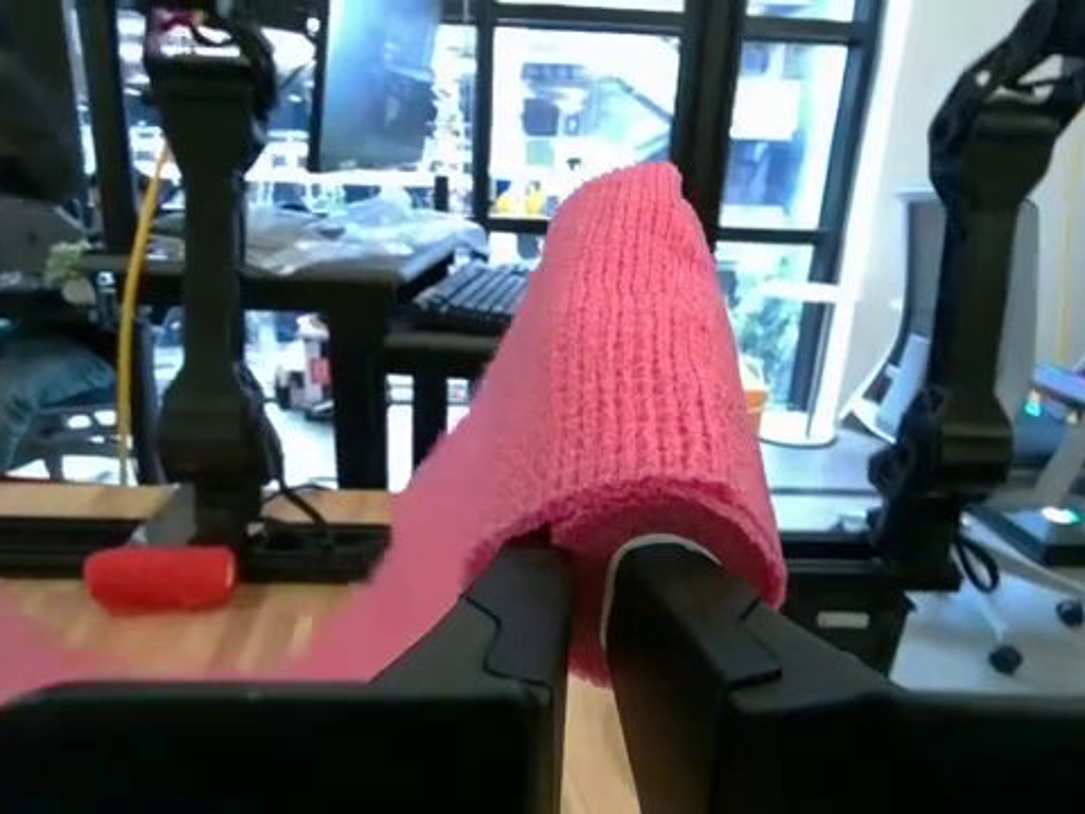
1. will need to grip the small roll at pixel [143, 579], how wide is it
2.0 inches
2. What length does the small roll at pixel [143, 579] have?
4.6 inches
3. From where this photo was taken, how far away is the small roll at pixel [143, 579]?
22.9 inches
